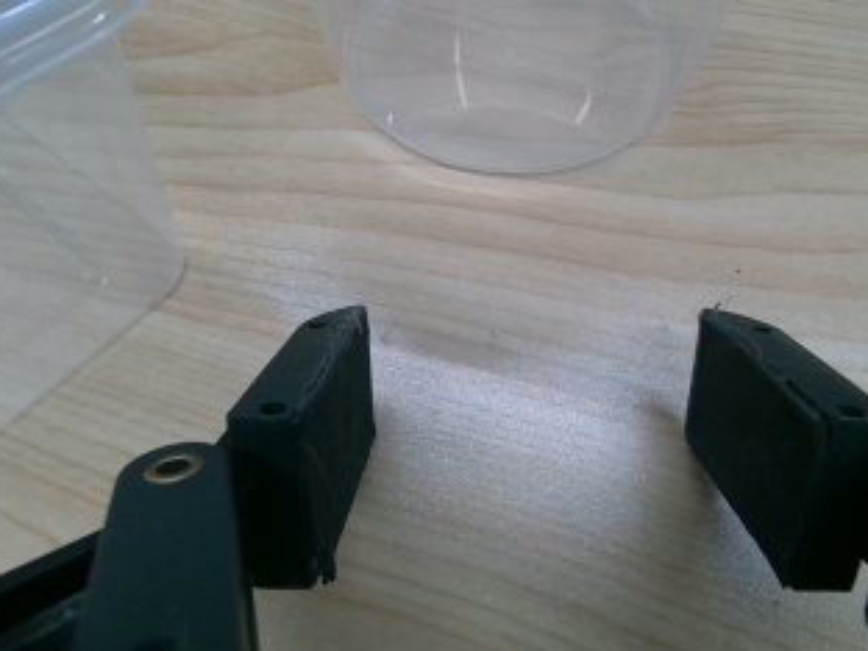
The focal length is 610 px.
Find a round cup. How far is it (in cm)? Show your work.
Location: (516, 87)
Edges: (346, 86), (680, 86)
Span in pixels = 680 - 346 = 334 px
Actual span ≈ 8.5 cm
Distance = focal length * actual span / span in pixels = 610 * 8.5 / 334 = 15.5 cm
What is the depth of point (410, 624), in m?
0.093
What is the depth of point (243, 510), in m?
0.063
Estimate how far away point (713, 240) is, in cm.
13.0
